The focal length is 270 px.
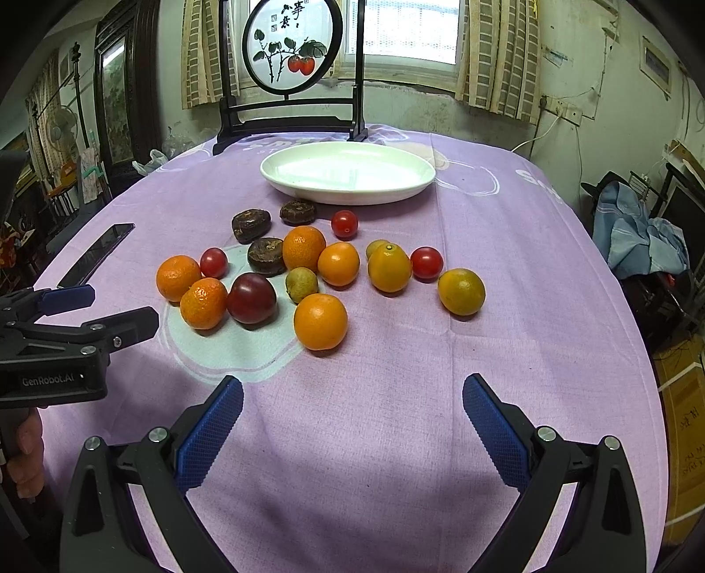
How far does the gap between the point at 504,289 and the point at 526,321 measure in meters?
0.040

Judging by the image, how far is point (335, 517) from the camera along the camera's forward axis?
116mm

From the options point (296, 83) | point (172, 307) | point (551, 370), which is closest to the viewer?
point (551, 370)

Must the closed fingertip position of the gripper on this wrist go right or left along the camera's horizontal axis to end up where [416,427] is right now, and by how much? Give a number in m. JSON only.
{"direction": "right", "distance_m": 0.038}

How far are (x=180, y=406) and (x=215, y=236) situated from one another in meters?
0.207

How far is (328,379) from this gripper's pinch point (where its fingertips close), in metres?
0.055

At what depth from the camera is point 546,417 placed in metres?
0.148

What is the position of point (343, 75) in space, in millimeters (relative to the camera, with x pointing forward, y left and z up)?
(866, 43, 963)

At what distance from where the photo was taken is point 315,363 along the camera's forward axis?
186mm

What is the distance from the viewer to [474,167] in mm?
439

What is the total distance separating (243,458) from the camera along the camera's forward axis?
13.7cm

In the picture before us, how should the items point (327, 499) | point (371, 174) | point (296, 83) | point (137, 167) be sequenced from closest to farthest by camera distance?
1. point (327, 499)
2. point (371, 174)
3. point (296, 83)
4. point (137, 167)

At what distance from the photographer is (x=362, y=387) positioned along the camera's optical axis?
0.174 m

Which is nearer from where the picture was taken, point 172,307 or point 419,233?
point 172,307

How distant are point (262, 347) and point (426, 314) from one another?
132mm

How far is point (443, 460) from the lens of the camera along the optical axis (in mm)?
138

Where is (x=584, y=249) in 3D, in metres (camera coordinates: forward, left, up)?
(0.297, -0.351, 0.078)

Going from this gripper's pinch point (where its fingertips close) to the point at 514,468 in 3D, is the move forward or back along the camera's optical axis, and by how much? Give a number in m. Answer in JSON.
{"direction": "back", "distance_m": 0.069}

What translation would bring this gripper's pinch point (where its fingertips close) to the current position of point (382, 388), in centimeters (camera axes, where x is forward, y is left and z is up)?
(4.4, -1.8, -2.2)

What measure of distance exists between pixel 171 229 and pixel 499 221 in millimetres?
449

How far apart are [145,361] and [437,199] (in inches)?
15.41

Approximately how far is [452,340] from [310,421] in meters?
0.120

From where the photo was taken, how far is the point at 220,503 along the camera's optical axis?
0.114 m

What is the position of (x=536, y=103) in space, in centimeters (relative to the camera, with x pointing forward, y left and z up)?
(63.0, -68.0, 73.2)

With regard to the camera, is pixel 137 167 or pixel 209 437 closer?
pixel 209 437

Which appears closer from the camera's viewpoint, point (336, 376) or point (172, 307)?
point (336, 376)

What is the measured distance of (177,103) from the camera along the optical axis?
1017mm
